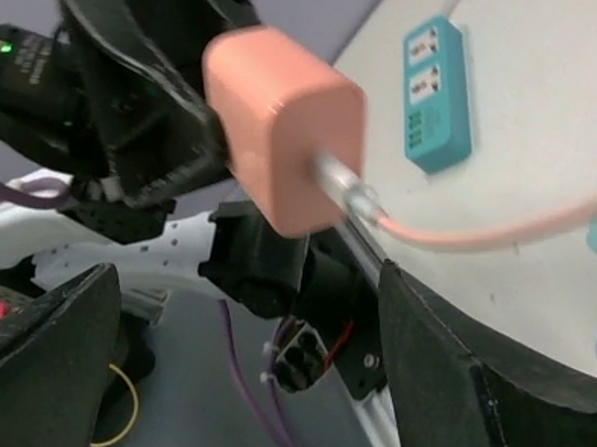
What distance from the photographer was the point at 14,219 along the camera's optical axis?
450 mm

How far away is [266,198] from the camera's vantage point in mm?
151

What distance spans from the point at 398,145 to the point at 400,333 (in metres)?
0.49

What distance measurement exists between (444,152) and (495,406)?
467 millimetres

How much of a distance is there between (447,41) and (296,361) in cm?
33.3

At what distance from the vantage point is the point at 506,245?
0.46 m

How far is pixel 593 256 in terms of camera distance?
0.41 metres

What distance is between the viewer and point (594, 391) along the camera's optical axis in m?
0.07

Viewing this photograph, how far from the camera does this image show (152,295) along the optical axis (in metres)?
0.81

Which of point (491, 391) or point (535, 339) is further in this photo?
point (535, 339)

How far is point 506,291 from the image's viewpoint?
447 millimetres

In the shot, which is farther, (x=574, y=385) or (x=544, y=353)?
(x=544, y=353)

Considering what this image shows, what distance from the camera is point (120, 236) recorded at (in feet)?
1.28

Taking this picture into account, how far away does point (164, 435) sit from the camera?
702mm

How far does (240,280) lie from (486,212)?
20.5 centimetres

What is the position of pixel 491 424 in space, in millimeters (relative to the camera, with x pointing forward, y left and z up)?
(72, -23, -24)

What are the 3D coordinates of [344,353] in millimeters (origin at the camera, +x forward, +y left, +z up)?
(528, -39, -113)

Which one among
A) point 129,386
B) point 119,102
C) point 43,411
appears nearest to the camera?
point 43,411

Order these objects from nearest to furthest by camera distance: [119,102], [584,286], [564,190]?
[119,102] → [584,286] → [564,190]

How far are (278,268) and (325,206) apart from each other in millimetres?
313

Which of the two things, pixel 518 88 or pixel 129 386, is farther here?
pixel 129 386

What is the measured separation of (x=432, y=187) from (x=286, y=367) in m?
0.22

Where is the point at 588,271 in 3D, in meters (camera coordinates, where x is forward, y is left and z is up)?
(0.407, -0.193, -0.032)
